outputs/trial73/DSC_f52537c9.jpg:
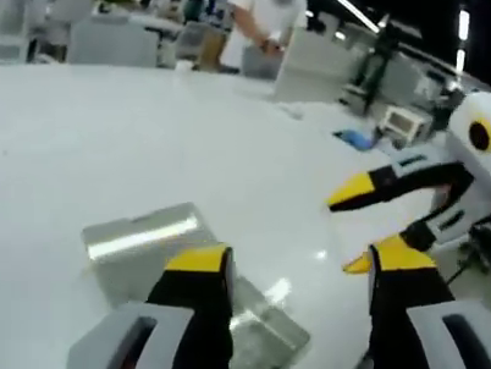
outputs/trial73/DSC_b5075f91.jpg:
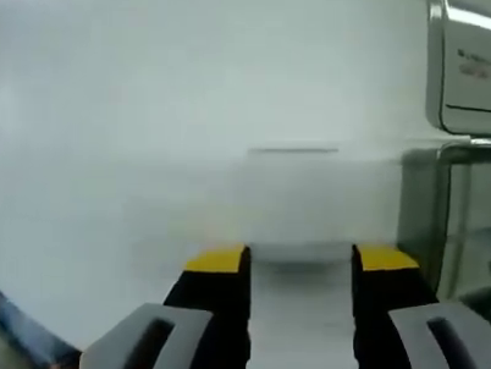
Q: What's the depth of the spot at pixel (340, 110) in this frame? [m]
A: 0.127 metres
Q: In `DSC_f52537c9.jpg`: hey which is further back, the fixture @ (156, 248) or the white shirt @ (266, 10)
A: the white shirt
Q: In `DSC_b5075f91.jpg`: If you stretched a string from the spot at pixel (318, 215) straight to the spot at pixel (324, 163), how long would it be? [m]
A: 0.028 metres
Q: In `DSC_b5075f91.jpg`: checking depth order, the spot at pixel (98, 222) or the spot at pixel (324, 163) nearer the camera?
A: the spot at pixel (324, 163)
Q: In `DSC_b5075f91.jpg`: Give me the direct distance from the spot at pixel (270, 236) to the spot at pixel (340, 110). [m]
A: 0.077 metres
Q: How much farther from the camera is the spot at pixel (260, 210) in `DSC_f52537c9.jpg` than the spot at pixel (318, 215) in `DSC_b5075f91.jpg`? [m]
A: 0.372 metres
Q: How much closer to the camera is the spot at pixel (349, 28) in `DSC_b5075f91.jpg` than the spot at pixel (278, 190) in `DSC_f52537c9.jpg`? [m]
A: 0.461 metres
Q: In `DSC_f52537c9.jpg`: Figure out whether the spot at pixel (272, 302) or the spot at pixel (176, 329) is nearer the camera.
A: the spot at pixel (176, 329)
